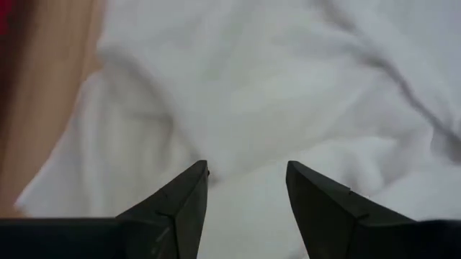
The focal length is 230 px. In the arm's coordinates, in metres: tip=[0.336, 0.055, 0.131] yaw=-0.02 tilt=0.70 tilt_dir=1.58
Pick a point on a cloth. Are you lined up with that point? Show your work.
Cloth: pixel (248, 85)
Going straight down, the gripper lands at: (246, 196)
Gap right in the picture ≈ 0.006 m
Gap up in the picture ≈ 0.123 m
Picture right, in the arm's axes = (cos(yaw), sin(yaw)) = (cos(-0.02), sin(-0.02)) = (1.000, -0.020)
Picture up, in the arm's axes = (-sin(yaw), cos(yaw)) = (0.020, 1.000)
Move = gap right · picture right + gap up · picture up = 0.006 · (1.000, -0.020) + 0.123 · (0.020, 1.000) = (0.008, 0.123) m
Goal = tip + move = (0.336, 0.055) + (0.008, 0.123) = (0.344, 0.178) m
Distance to move = √(0.008² + 0.123²) = 0.123 m
Lined up (within 0.02 m)? 0.123 ≥ 0.02, so no
